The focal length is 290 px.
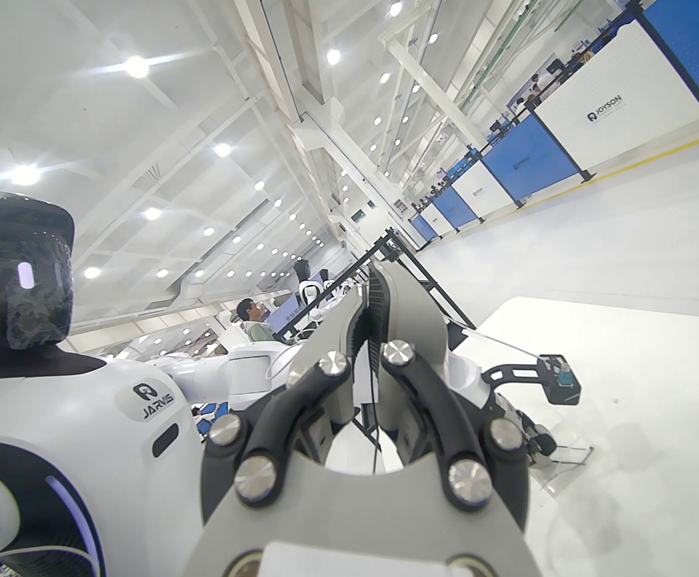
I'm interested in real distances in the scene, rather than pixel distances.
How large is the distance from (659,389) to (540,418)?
0.174 meters

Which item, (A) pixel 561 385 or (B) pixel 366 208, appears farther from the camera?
(B) pixel 366 208

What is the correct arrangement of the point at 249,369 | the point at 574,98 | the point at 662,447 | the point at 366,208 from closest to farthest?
the point at 662,447 → the point at 249,369 → the point at 574,98 → the point at 366,208

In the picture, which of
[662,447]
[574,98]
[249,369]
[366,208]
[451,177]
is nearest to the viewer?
[662,447]

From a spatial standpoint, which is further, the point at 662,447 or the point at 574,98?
the point at 574,98

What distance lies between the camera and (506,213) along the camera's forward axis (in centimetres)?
507.9

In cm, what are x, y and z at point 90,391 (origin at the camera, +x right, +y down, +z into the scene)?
(-35.2, 14.1, 37.9)

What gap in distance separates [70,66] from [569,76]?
4.588m

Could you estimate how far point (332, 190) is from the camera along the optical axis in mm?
6583

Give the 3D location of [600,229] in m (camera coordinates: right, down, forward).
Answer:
(2.139, -0.498, 2.310)

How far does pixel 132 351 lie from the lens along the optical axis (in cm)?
562.2

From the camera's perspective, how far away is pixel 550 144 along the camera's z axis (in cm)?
343.0

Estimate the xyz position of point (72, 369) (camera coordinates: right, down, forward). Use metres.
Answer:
(-0.402, 0.118, 0.402)

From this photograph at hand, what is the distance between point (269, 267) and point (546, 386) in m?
6.949

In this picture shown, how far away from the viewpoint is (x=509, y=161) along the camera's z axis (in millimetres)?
4131

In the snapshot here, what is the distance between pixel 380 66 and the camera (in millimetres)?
4827

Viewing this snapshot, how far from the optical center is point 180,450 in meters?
0.449

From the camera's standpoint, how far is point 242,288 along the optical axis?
7.041 metres

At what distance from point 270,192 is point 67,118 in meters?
3.625

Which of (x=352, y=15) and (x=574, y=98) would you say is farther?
(x=352, y=15)

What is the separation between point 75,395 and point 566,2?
20.437 feet

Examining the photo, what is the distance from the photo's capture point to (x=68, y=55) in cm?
213.1

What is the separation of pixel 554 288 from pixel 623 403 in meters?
2.140
